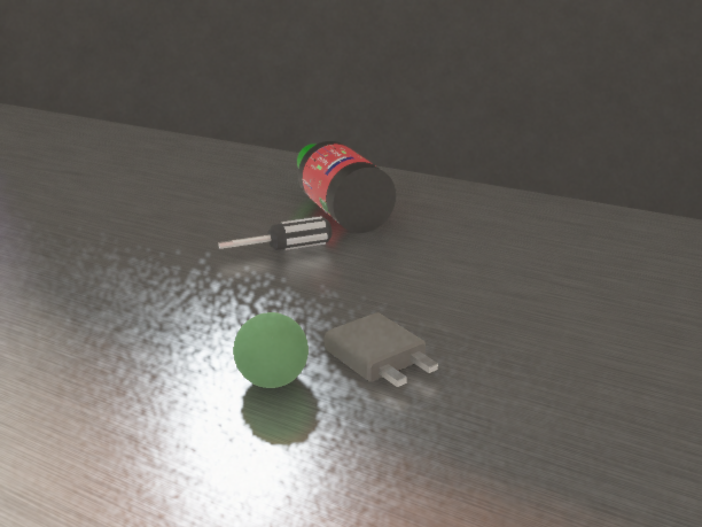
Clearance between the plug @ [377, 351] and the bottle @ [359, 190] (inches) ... 6 inches
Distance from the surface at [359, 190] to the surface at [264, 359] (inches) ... 9 inches
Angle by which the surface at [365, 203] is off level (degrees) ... 90°
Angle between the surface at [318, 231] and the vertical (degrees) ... 22°
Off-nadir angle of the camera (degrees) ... 65°
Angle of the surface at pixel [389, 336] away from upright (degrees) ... 90°
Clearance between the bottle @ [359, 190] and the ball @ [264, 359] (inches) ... 7 inches
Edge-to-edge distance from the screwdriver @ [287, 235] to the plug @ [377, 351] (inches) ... 5 inches
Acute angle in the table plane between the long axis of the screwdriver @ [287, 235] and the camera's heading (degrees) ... 70°
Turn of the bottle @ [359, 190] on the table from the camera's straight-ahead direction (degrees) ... 23°
